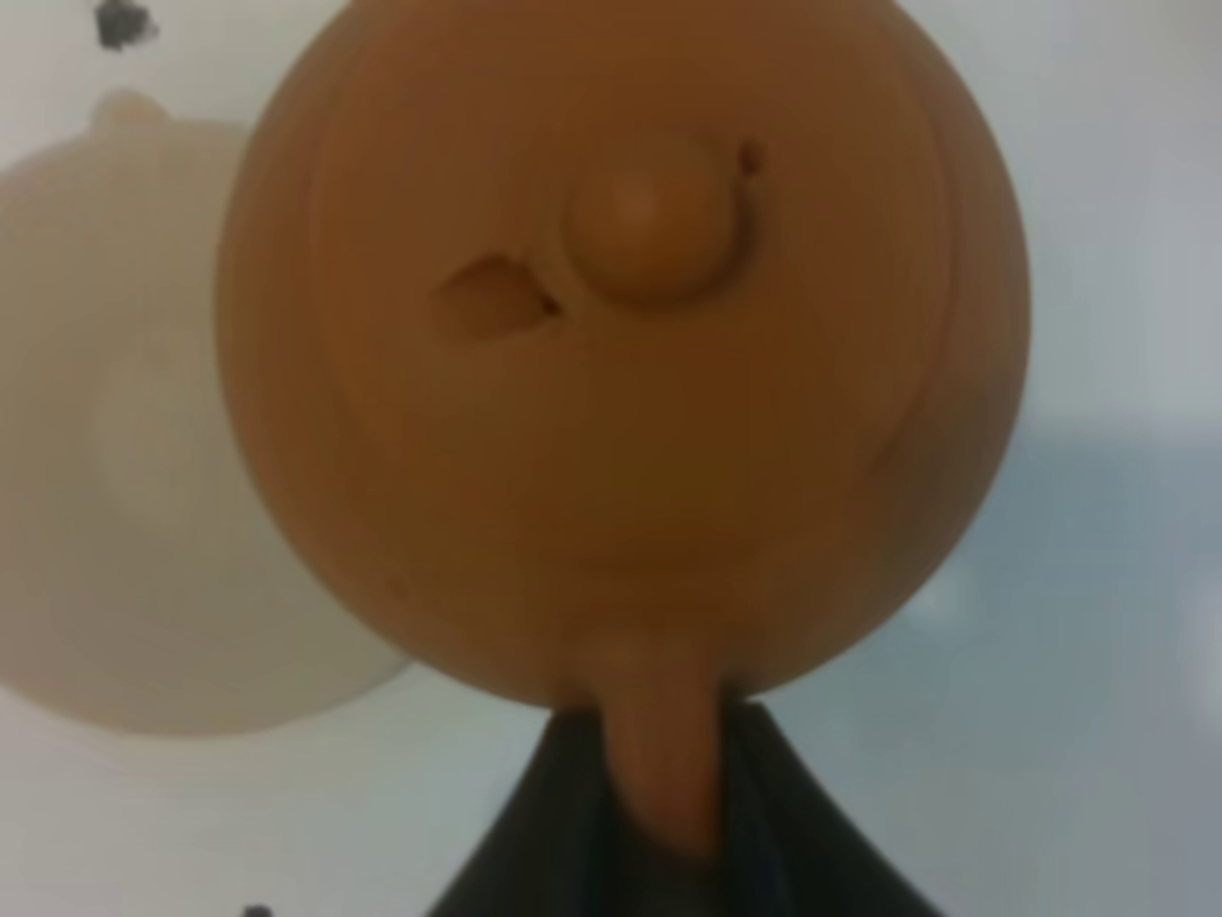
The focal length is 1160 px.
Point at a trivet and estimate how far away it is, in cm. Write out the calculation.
Location: (115, 478)
Endpoints: (46, 150), (222, 733)
Size in pixels = √((222 - 46)² + (733 - 150)²) = 609 px
Physical size ≈ 11.0 cm
Depth = focal length · physical size / size in pixels = 1160 · 11.0 / 609 = 21.0 cm
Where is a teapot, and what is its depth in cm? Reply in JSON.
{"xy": [631, 344], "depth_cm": 12.2}
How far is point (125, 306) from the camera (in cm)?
21.2
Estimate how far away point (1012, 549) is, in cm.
25.1
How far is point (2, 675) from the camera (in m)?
0.21
